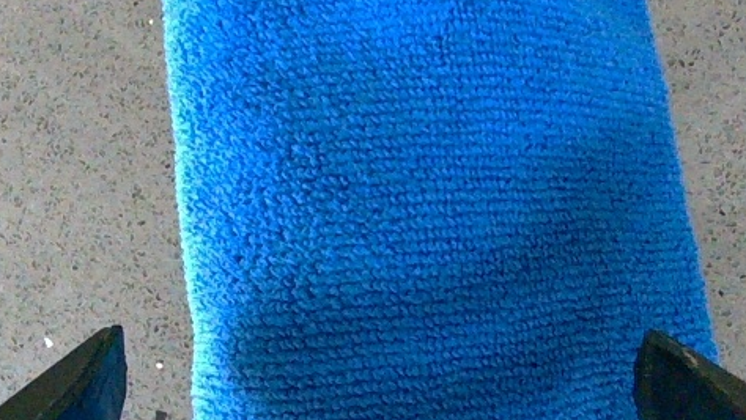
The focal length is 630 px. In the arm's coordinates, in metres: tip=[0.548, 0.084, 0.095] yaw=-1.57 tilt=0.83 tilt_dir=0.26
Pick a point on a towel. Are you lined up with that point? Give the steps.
Towel: pixel (425, 195)
Going straight down, the gripper lands at: (371, 353)
Error right in the image ~ 0.009 m
Error up in the image ~ 0.027 m
Image right, in the arm's axes = (cos(yaw), sin(yaw)) = (cos(-1.57), sin(-1.57)) = (0.001, -1.000)
Image up, in the arm's axes = (-sin(yaw), cos(yaw)) = (1.000, 0.001)
Move = error right * image right + error up * image up = 0.009 * (0.001, -1.000) + 0.027 * (1.000, 0.001) = (0.027, -0.009) m
Goal = tip + move = (0.548, 0.084) + (0.027, -0.009) = (0.575, 0.075) m
Length of the move = sqrt(0.027**2 + (-0.009)**2) = 0.028 m
Lined up (within 0.02 m)? 0.028 >= 0.02, so no
